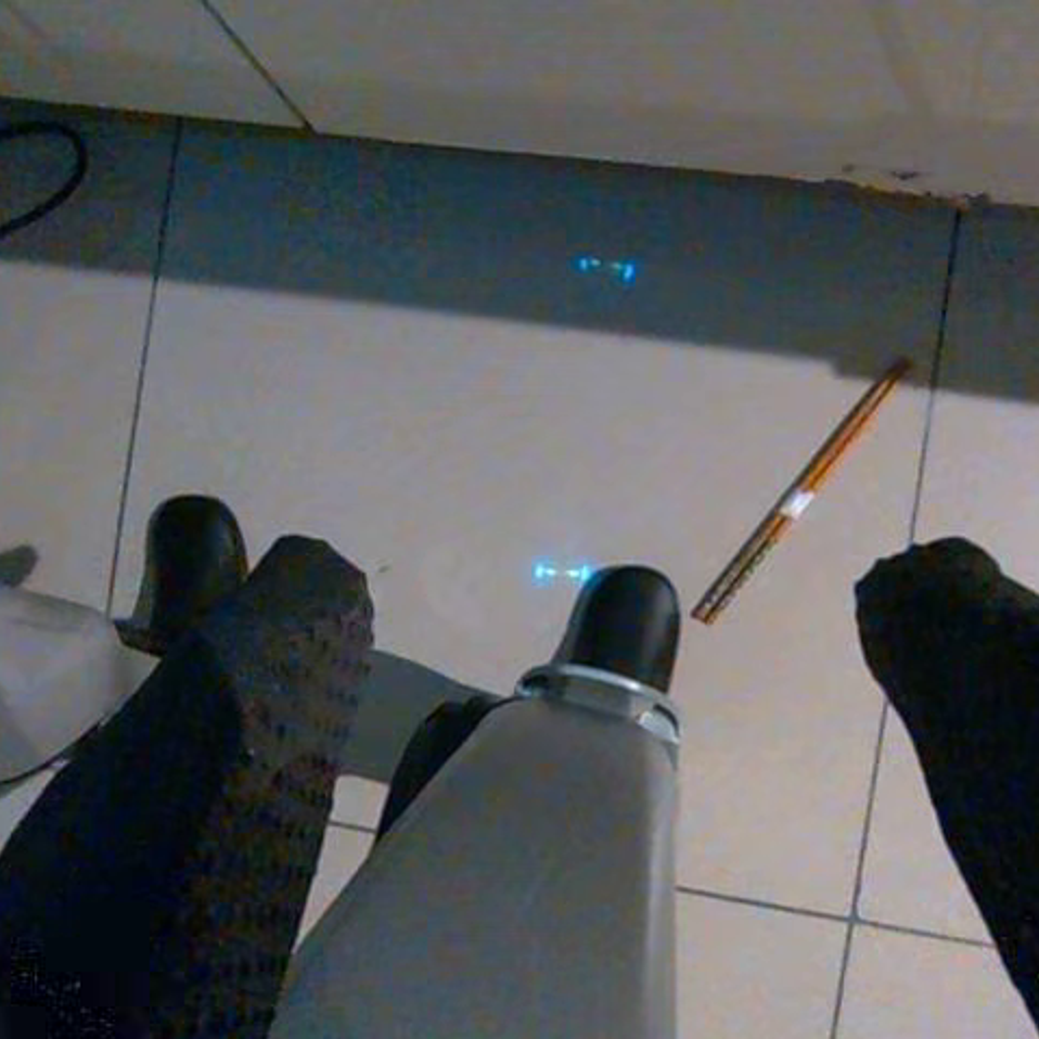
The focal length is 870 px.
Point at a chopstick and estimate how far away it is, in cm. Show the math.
Position in the image: (805, 493)
Edges: (699, 621), (905, 358)
Apparent size = sqrt((905 - 699)^2 + (621 - 358)^2) = 334 px
True size ≈ 22.9 cm
Distance = focal length * true size / apparent size = 870 * 22.9 / 334 = 59.6 cm
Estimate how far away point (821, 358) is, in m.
0.60
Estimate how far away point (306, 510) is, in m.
0.64
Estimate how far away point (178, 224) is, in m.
0.65
